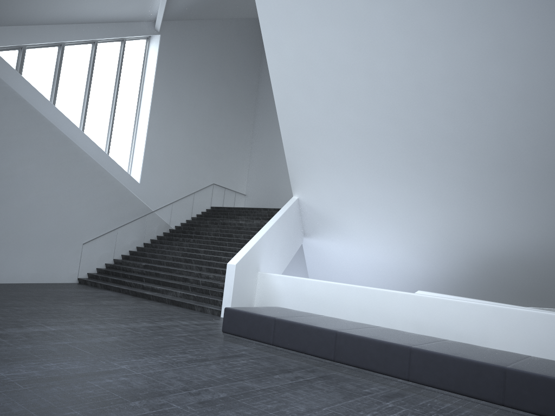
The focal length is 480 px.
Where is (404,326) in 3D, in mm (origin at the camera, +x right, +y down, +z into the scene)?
(2707, 2533, 10282)

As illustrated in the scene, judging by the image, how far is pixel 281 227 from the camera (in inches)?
596

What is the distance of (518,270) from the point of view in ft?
40.1

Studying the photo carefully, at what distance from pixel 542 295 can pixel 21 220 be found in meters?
14.2

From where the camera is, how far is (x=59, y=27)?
14.3 metres

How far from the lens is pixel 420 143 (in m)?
11.5

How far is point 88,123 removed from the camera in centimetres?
1635

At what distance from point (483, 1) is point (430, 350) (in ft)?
19.7

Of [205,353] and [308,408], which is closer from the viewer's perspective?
[308,408]

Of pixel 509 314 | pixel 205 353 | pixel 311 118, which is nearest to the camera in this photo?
pixel 205 353

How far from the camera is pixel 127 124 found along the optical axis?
18.1 meters

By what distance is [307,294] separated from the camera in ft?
39.3

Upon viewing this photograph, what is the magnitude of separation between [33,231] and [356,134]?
9.60 metres

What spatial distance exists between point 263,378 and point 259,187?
1959cm

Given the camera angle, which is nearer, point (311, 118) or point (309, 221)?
point (311, 118)

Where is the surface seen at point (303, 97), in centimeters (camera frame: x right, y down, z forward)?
(72, -302, 1310)

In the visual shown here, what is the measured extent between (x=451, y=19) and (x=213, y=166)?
15.3 metres

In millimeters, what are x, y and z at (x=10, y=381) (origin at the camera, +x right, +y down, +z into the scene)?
(-2699, 1751, 4860)

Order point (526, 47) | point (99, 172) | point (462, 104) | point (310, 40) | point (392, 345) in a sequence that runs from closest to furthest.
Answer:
point (392, 345)
point (526, 47)
point (462, 104)
point (310, 40)
point (99, 172)

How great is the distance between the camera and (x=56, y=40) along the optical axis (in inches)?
562

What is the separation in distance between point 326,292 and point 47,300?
6.39 metres

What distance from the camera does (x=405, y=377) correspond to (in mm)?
6249

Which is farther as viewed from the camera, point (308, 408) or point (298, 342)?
point (298, 342)
